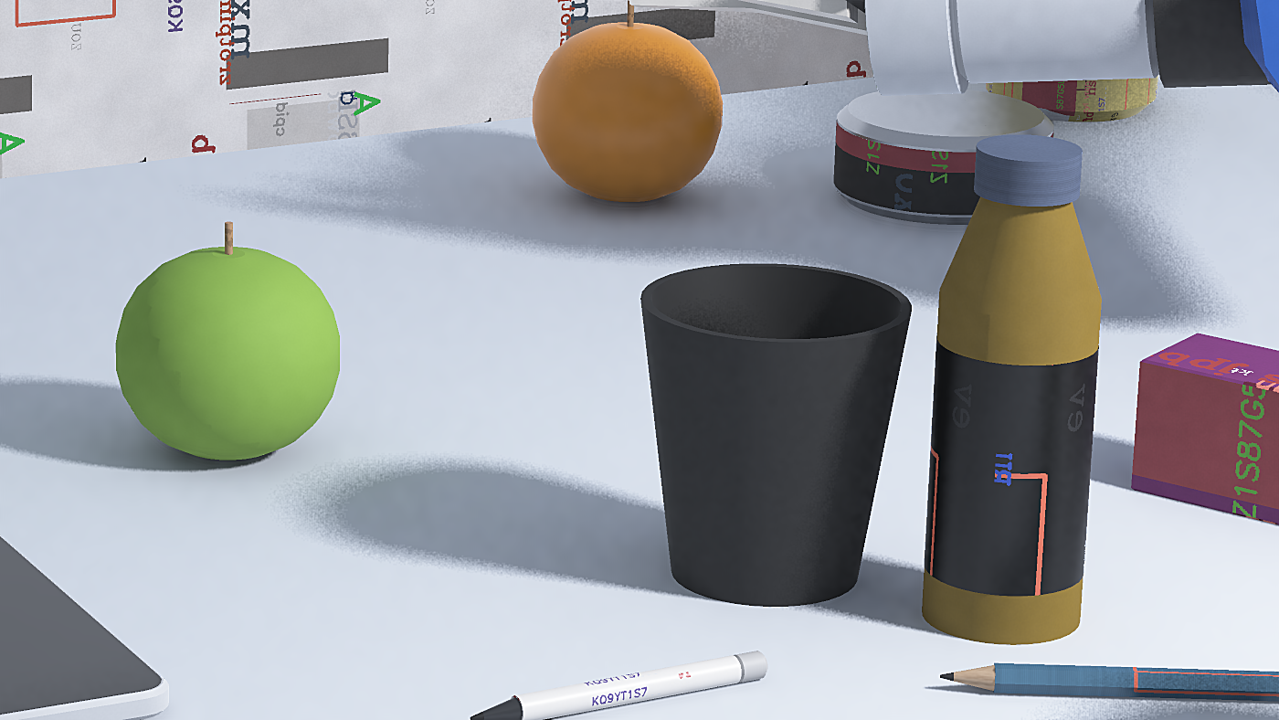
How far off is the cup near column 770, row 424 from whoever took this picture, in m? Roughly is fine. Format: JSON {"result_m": 1.3}
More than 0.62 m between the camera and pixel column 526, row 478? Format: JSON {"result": true}
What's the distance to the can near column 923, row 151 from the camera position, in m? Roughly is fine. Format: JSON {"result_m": 1.7}
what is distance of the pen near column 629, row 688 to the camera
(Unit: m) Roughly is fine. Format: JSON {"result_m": 1.2}
